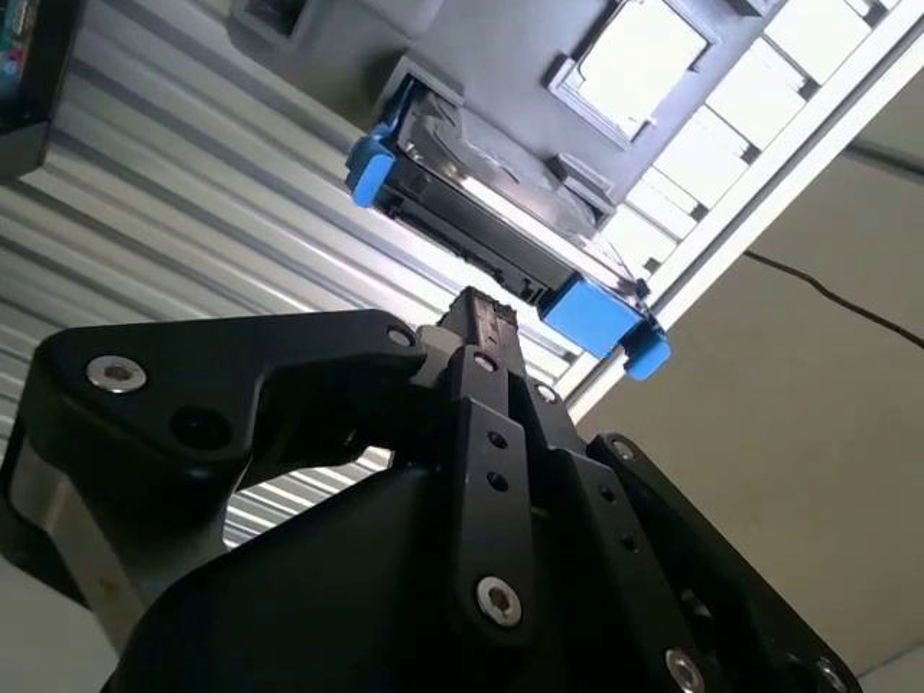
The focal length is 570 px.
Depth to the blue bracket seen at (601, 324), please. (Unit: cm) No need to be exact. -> Depth: 19 cm.
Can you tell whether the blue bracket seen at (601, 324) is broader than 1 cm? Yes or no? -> yes
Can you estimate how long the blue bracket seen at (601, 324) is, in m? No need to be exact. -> About 0.04 m, I think.
